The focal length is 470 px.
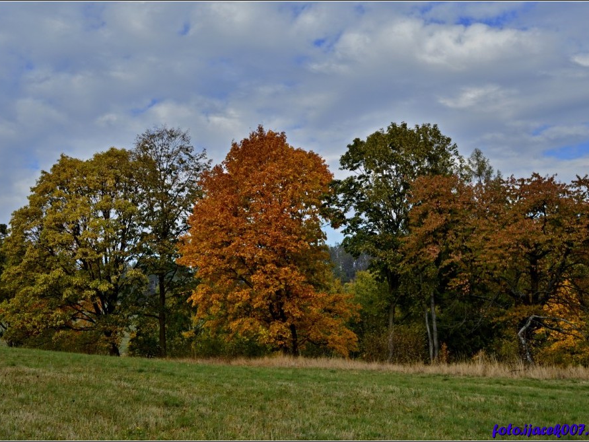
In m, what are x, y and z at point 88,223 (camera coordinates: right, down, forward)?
(-12.67, 0.16, 29.17)

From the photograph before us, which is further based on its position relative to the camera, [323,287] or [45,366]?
[323,287]

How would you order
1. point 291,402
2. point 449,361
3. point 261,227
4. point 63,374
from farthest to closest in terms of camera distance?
point 449,361 > point 261,227 > point 63,374 > point 291,402

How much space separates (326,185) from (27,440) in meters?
21.0

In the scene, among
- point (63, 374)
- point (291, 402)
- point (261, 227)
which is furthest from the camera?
point (261, 227)

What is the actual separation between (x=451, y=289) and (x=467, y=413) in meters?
16.4

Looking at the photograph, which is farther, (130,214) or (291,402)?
(130,214)

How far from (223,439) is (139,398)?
3.75 m

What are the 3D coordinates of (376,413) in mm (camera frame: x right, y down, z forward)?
(1797, 4231, 10366)

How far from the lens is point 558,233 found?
21316mm

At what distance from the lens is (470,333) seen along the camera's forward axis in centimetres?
3270

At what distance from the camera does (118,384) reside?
12434 millimetres

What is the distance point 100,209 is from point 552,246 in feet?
83.7

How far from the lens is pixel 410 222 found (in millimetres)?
27236

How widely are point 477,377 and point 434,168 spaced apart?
14837 mm

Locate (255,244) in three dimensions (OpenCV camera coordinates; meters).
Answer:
(-1.94, 1.17, 23.34)

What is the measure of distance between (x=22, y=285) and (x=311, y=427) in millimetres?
26165

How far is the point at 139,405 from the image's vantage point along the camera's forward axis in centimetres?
1018

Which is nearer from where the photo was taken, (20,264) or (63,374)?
(63,374)

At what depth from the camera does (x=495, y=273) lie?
908 inches

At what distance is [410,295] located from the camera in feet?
93.8

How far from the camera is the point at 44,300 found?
29142mm

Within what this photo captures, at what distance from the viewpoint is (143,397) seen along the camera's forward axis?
11.0 meters
